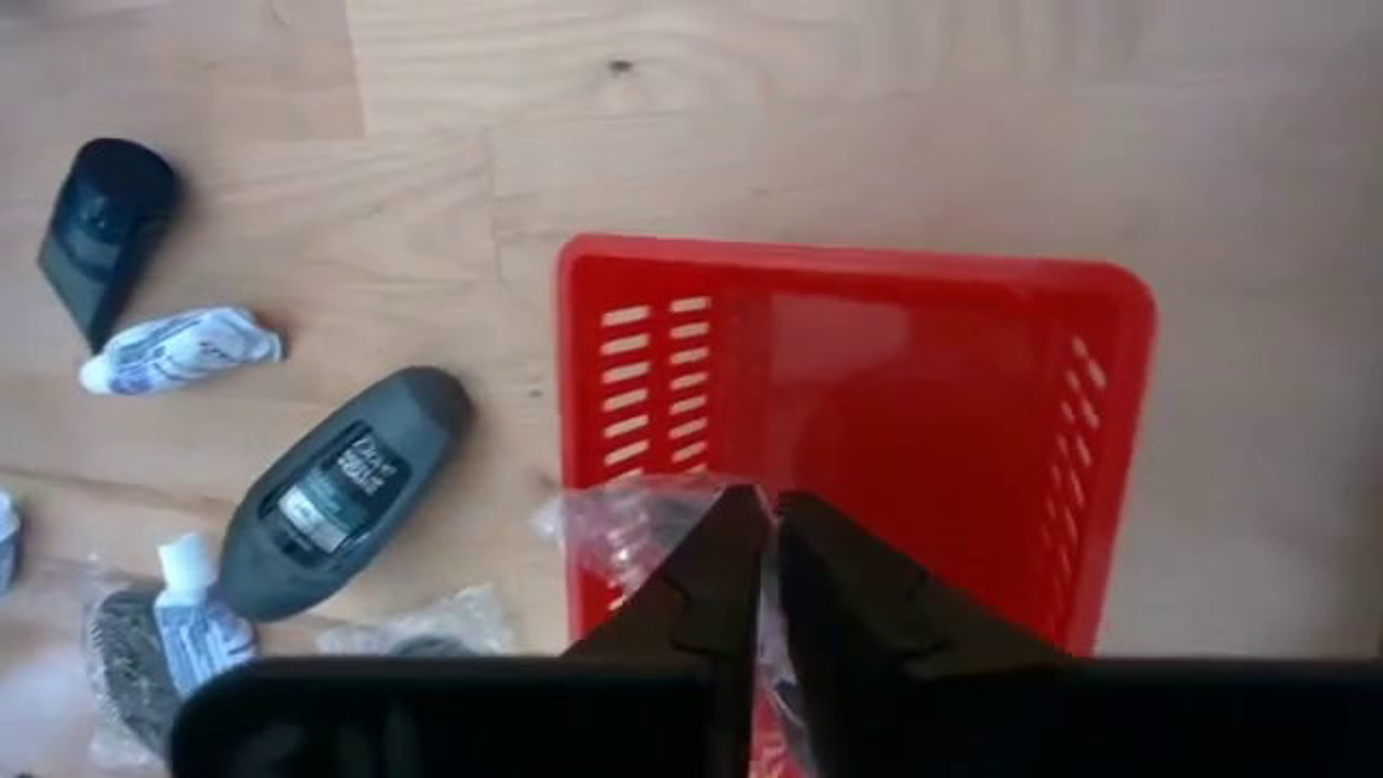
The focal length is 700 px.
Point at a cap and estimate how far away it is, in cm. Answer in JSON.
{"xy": [184, 554], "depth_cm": 29.2}
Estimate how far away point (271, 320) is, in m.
0.261
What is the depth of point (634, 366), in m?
0.186
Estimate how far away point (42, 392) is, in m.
0.323
